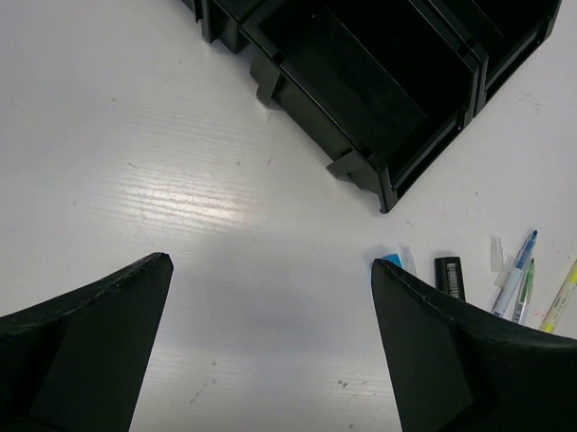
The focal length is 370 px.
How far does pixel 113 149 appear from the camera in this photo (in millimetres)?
309

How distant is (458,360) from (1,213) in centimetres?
34.3

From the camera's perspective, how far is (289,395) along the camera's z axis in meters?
0.33

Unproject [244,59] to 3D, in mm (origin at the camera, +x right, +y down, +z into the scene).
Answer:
(-39, -139, 331)

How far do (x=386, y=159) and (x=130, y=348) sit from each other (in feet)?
0.95

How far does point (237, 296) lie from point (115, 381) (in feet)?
0.72

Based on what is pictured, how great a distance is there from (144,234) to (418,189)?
9.93 inches

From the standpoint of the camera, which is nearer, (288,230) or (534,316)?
(288,230)

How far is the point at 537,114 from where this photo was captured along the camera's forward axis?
1.254 ft

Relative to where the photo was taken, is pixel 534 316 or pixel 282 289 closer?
pixel 282 289

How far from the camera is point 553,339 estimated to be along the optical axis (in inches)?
2.77

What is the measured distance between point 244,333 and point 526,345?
28.4 cm

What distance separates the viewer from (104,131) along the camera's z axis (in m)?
0.31

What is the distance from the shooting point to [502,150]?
14.70 inches

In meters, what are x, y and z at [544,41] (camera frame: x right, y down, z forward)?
(0.238, -0.163, 0.349)

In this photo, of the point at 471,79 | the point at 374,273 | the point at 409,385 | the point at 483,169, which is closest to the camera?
the point at 409,385

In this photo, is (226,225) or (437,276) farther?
(437,276)

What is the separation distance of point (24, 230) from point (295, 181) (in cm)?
22.7

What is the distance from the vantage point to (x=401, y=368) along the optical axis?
0.363ft

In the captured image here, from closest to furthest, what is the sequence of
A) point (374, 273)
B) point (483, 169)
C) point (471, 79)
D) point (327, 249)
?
point (374, 273) → point (471, 79) → point (327, 249) → point (483, 169)

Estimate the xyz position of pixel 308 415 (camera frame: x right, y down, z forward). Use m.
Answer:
(0.018, 0.179, 0.328)

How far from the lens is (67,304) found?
0.297 ft

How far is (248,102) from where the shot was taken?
330 millimetres
